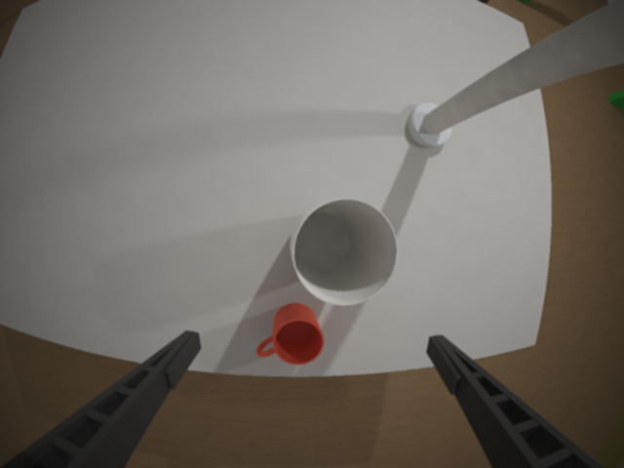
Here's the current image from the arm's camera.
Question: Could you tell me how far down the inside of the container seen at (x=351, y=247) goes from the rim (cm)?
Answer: 18.9

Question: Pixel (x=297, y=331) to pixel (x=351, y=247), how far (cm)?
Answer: 17.6

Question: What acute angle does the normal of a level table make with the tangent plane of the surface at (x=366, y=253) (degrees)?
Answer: 2

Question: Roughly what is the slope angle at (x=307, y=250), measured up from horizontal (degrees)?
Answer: 0

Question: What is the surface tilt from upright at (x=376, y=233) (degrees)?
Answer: 1

